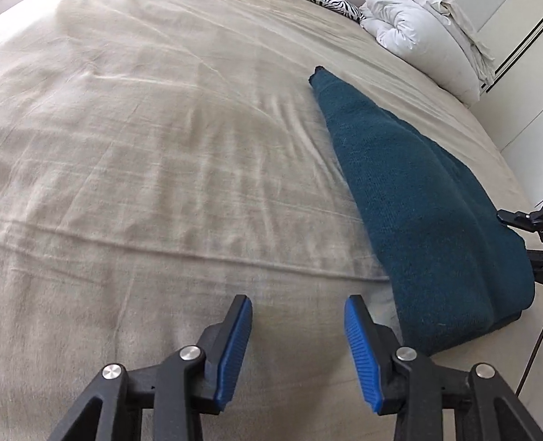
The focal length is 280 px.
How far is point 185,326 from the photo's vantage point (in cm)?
10.7

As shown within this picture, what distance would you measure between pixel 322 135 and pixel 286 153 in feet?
0.218

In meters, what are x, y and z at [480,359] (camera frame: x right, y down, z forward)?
(0.181, 0.123, 0.167)

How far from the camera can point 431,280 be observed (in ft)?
0.489

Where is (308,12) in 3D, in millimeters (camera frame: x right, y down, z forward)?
(111, -749, 770)

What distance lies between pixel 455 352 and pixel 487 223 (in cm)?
18.1

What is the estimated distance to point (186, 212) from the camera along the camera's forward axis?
140mm

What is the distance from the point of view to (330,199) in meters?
0.196

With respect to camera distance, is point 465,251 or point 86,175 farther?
point 465,251

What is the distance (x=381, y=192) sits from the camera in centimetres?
18.5

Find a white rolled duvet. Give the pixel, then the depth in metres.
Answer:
[427, 41], 0.801 metres

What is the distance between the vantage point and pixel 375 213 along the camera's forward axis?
0.596 feet

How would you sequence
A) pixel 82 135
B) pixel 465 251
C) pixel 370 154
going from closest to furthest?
pixel 82 135
pixel 465 251
pixel 370 154

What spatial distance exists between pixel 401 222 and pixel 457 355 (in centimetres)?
12.1

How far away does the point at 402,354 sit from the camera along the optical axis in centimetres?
7.1

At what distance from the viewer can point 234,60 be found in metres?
0.265

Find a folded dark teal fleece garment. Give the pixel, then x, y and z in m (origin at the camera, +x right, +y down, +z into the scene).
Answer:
(410,197), at (0.097, -0.017, 0.176)

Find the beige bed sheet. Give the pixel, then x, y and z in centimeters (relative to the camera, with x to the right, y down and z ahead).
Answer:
(141, 153), at (-7.9, -4.0, 14.8)

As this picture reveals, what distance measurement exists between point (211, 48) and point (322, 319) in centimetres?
29.7

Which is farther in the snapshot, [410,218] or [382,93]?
[382,93]
